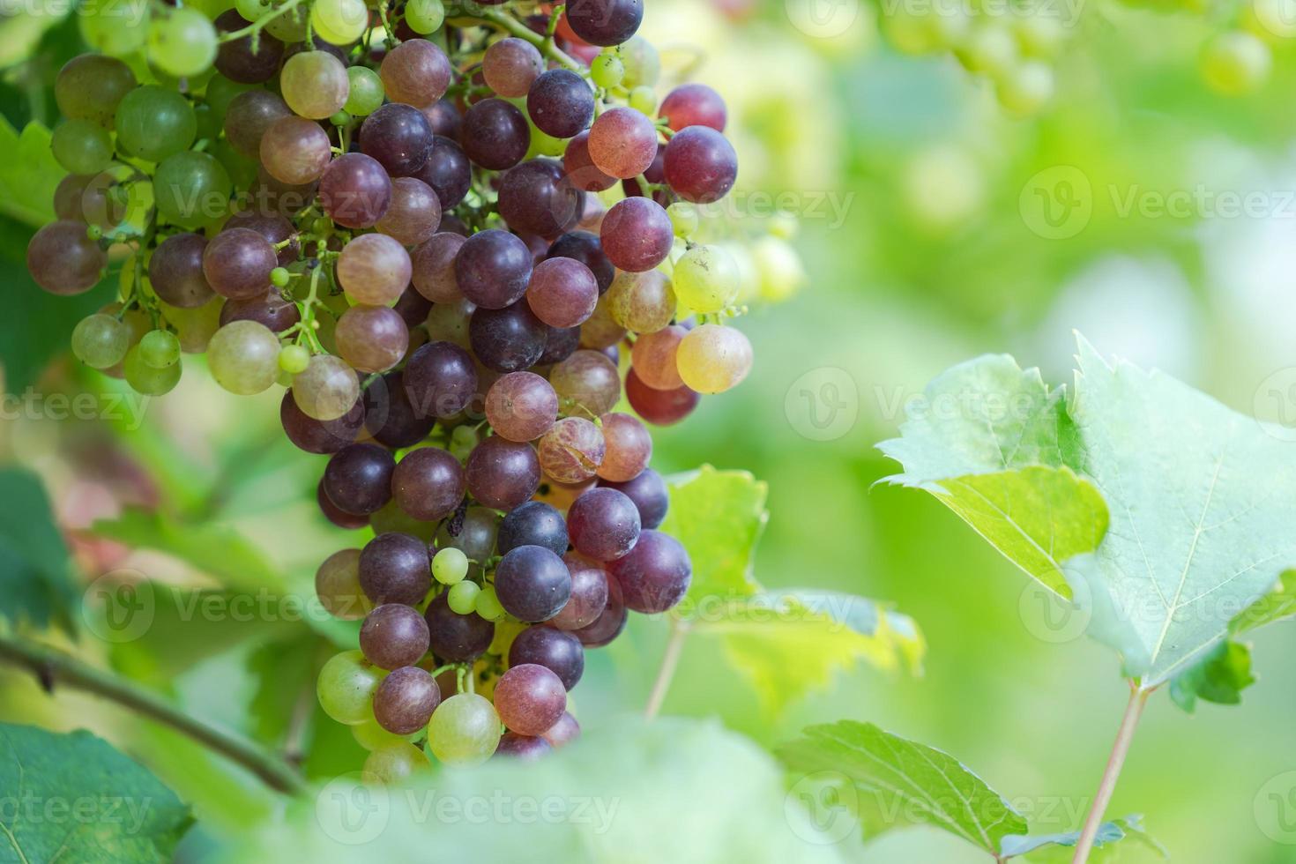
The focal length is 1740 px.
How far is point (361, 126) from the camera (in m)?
0.351
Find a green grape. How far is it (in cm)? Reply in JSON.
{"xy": [154, 123], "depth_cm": 35.2}
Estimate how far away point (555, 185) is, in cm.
35.2
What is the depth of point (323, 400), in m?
0.334
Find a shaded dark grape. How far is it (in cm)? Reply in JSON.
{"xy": [653, 573], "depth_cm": 35.6}
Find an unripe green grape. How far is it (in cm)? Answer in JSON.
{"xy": [713, 358], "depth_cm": 35.4}
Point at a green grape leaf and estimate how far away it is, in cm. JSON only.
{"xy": [902, 783], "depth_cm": 37.6}
